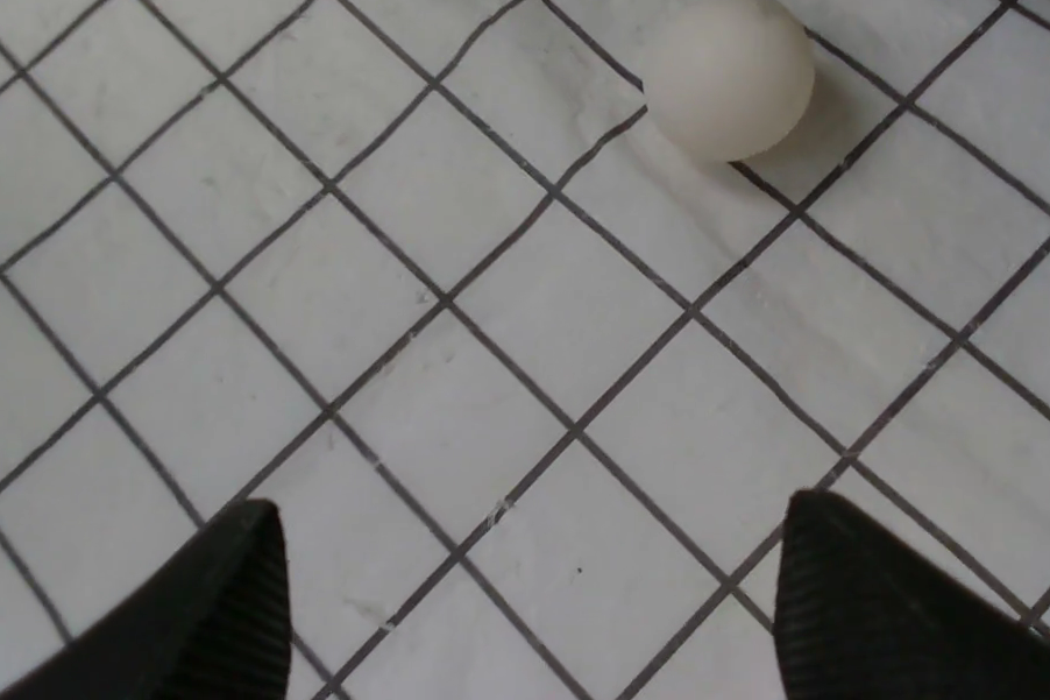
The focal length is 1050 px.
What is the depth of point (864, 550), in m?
0.099
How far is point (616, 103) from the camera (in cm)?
26.0
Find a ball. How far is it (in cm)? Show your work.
Pixel: (728, 63)
Endpoints: (651, 117), (808, 38)
Apparent size = √((808 − 651)² + (117 − 38)²) = 176 px
Real size ≈ 3.8 cm
Distance = focal length × real size ÷ apparent size = 1050 × 3.8 ÷ 176 = 22.7 cm
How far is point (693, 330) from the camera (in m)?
0.239
